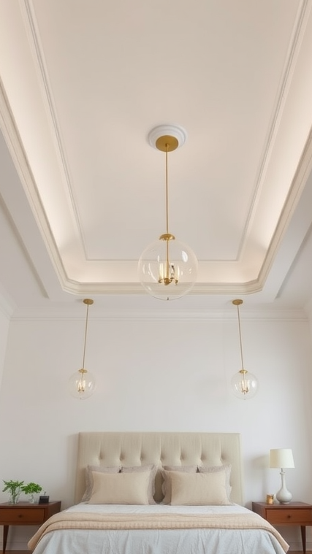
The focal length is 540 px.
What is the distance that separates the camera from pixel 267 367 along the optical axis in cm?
630

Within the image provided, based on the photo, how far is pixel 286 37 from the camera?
2.90 meters

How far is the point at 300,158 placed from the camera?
3607 mm

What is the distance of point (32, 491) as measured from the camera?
5411 mm

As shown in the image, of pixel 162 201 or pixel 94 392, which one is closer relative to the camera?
pixel 162 201

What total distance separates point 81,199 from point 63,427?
2.80 m

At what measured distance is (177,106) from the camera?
11.4 ft

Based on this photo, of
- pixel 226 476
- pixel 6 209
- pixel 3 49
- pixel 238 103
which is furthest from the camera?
pixel 226 476

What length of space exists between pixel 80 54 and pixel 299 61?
128 cm

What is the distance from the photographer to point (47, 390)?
20.3 ft

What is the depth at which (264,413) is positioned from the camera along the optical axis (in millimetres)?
6133

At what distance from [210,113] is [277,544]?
2.98 metres

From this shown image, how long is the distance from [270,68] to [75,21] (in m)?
1.17

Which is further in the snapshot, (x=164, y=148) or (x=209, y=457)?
(x=209, y=457)

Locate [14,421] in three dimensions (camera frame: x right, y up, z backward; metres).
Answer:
(-1.57, -1.60, -6.07)

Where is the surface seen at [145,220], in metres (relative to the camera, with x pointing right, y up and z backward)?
(-0.09, 0.52, -4.89)

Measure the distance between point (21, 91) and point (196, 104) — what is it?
1115mm

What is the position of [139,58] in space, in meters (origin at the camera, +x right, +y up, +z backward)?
(-0.10, 1.29, -3.09)

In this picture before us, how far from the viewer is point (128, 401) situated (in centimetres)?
617

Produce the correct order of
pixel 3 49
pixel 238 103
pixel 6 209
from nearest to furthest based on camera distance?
pixel 3 49
pixel 238 103
pixel 6 209

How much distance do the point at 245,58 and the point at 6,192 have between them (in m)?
1.87

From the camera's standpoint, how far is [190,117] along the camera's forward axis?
3.59 meters

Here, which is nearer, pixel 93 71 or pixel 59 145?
pixel 93 71
